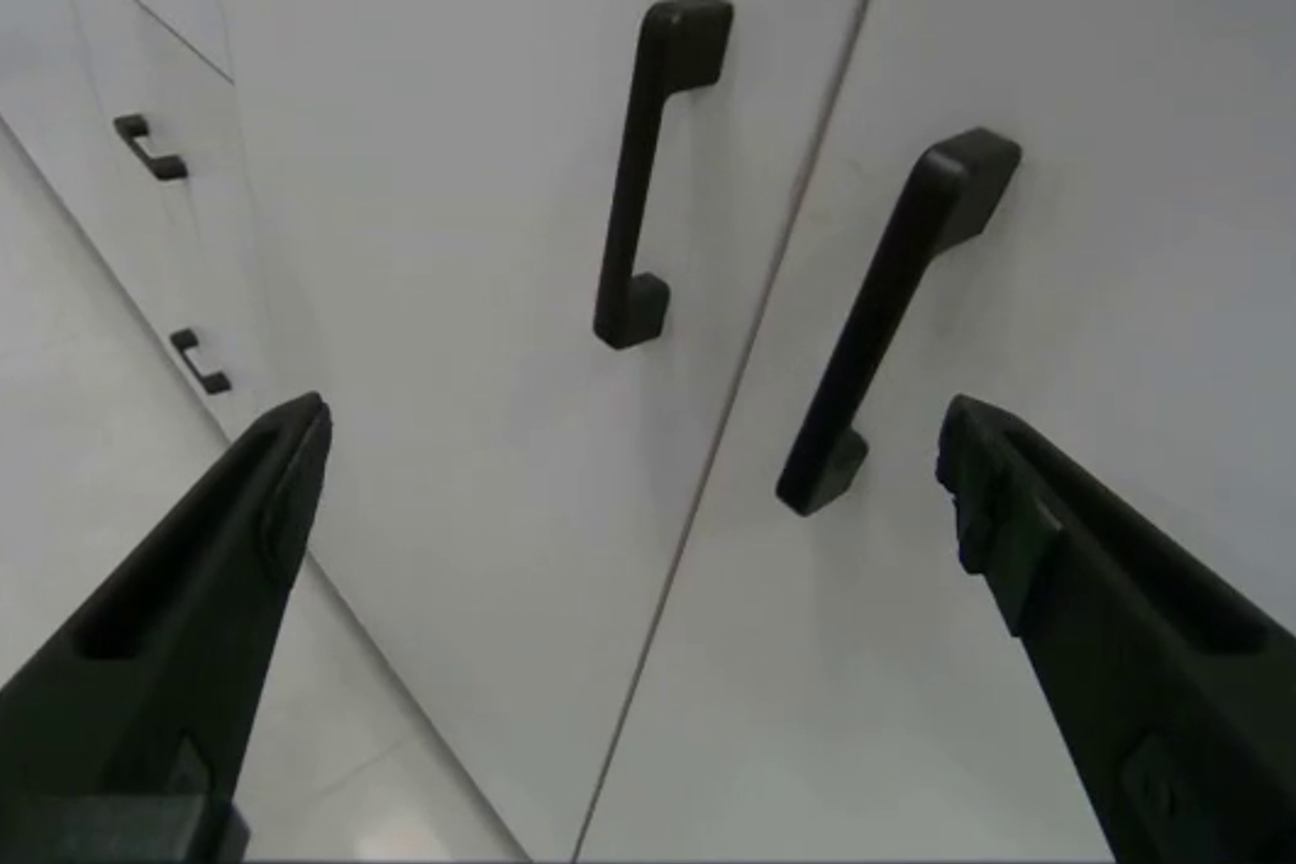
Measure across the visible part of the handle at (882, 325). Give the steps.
Physical span ≈ 9.0 cm
Edge pixels: (788, 505), (984, 131)
Apparent span = √((984 - 788)² + (505 - 131)²) = 422 px
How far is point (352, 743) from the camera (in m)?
0.74
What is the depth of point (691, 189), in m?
0.21
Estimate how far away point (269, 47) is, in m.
0.41
